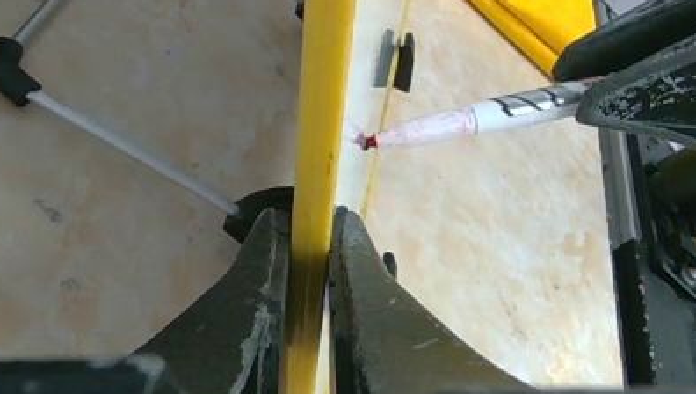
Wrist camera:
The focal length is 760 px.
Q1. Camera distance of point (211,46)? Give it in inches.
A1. 13.3

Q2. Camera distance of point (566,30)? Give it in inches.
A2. 24.4

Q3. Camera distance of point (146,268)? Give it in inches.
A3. 10.0

